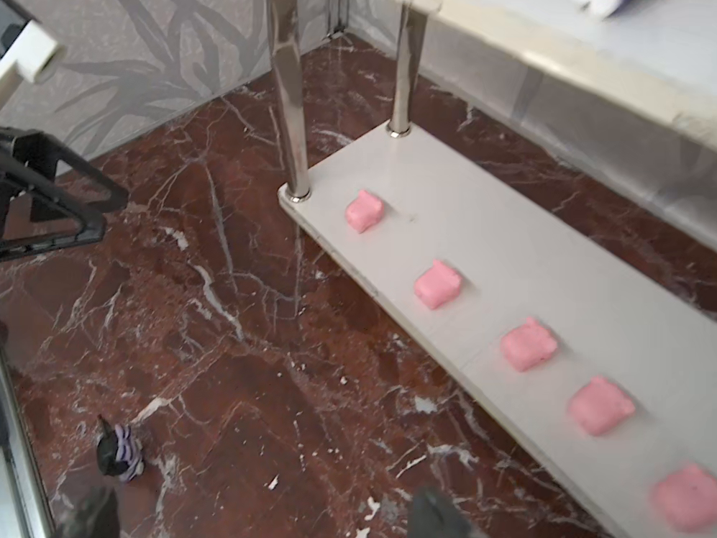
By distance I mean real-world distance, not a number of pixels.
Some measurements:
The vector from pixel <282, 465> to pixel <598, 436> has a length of 255 mm.
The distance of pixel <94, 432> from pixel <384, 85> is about 622 mm.
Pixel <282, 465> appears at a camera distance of 454 mm.
